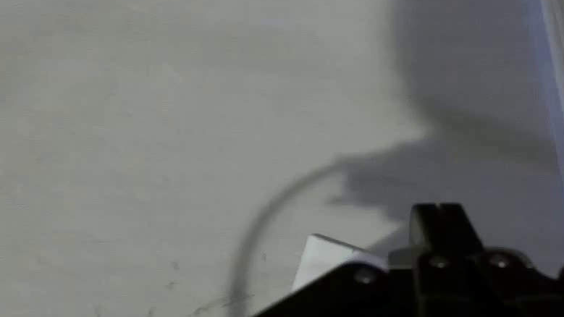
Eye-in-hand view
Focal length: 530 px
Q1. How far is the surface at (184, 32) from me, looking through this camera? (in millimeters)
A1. 354 mm

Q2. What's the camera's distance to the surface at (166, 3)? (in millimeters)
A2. 372 mm

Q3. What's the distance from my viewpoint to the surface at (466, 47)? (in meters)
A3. 0.413 m

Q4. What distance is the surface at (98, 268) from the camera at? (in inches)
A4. 9.0 in

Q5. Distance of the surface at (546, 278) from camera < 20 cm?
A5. Yes

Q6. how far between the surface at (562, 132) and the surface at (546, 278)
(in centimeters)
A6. 27.6 cm

